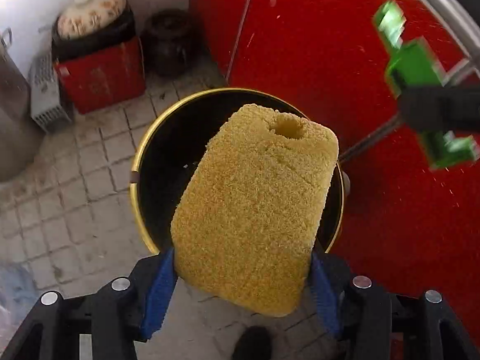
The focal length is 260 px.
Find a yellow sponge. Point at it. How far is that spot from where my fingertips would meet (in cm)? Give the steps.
Where the fingertips would meet: pixel (238, 237), depth ≈ 13.1 cm
Yellow sponge: pixel (248, 215), depth ≈ 10.7 cm
Forward = object depth - fingertip depth = 10.7 - 13.1 = -2.4 cm
Right of the fingertips ≈ 0.4 cm
Down from the fingertips ≈ -1.6 cm
Straight-line distance = sqrt(forward^2 + right^2 + down^2) = sqrt((-2.4)^2 + 0.4^2 + (-1.6)^2) = 2.9 cm
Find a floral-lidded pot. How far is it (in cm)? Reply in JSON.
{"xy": [93, 9], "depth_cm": 51.9}
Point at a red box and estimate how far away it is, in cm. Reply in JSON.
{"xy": [107, 77], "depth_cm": 67.9}
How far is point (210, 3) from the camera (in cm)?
67.0
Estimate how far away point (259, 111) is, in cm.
13.9
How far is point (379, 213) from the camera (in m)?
0.37
